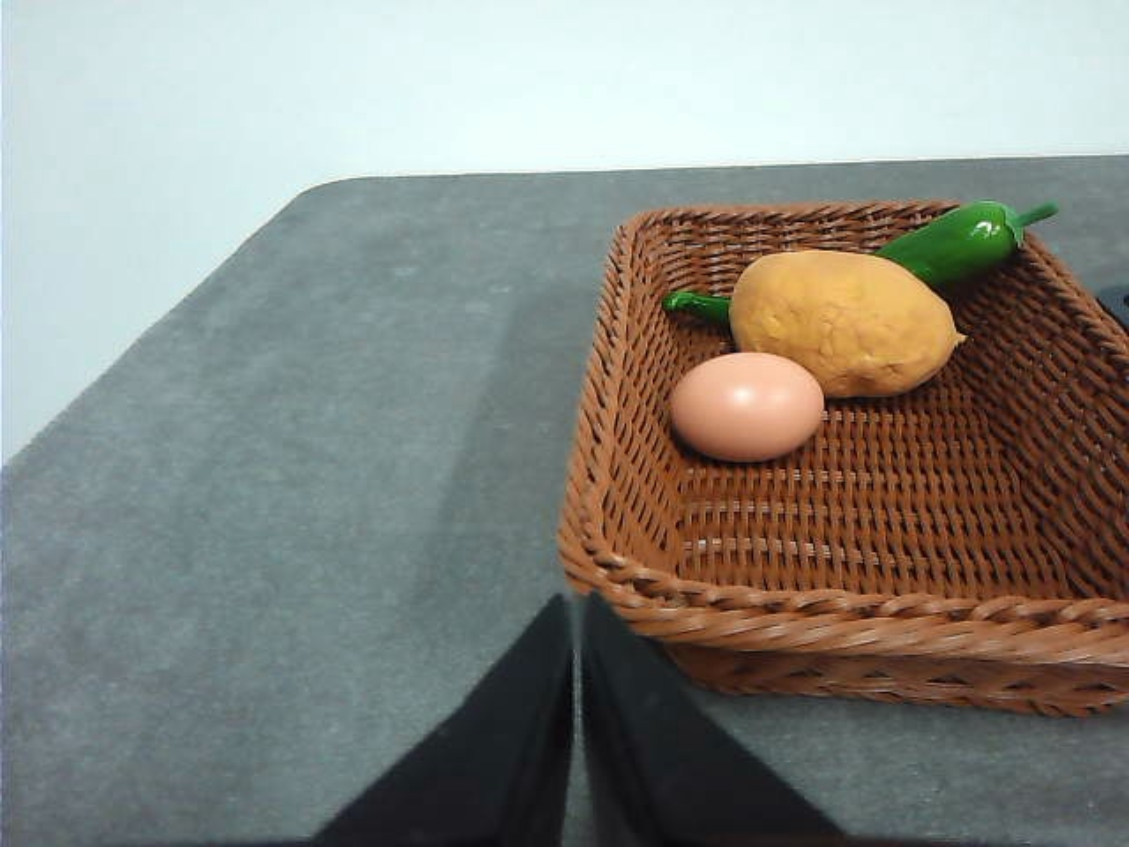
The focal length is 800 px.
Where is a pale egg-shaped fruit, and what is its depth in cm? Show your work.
Location: (747, 406)
Edges: (671, 407), (822, 407)
Span in pixels = 822 - 671 = 151 px
Real span ≈ 5.8 cm
Depth = focal length * real span / span in pixels = 800 * 5.8 / 151 = 30.7 cm
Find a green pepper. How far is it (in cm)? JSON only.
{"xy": [974, 237], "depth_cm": 35.8}
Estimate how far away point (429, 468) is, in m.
0.348
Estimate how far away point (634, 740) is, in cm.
8.1
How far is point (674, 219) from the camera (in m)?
0.423
